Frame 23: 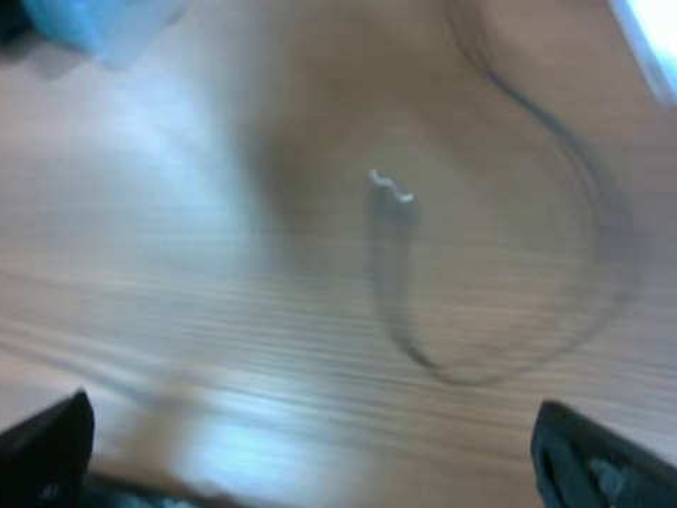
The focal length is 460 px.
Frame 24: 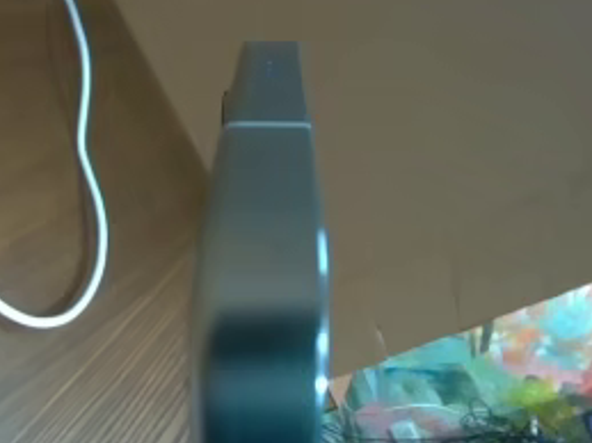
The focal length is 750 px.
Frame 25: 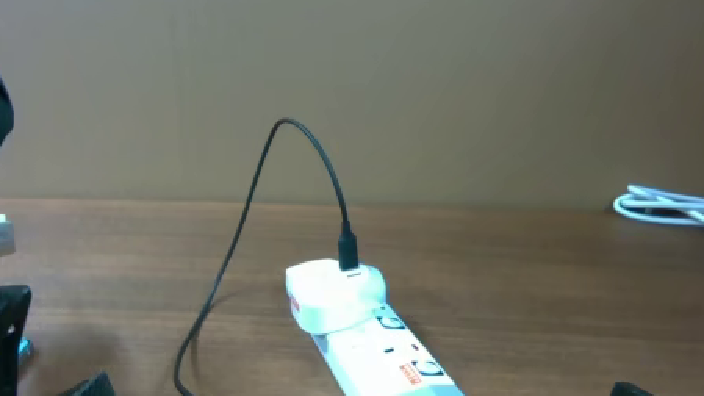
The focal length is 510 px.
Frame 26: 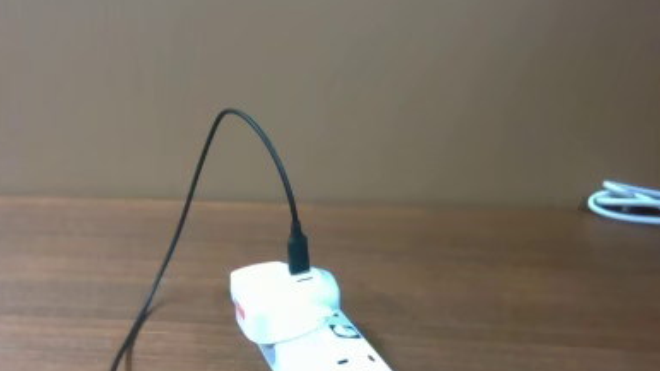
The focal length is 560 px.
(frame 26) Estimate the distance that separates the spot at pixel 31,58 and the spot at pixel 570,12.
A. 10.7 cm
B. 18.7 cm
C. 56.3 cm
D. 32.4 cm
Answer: C.
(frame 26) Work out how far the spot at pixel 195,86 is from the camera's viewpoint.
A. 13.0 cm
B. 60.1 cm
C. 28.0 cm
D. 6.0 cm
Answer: B.
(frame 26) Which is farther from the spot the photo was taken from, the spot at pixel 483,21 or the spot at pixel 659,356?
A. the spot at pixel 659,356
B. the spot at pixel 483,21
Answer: B.
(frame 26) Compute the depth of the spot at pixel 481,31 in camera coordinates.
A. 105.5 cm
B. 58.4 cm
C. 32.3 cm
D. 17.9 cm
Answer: B.
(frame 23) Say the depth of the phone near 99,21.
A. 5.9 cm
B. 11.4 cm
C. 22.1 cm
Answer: C.
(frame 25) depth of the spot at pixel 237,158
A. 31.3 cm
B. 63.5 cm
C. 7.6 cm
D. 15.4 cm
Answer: B.
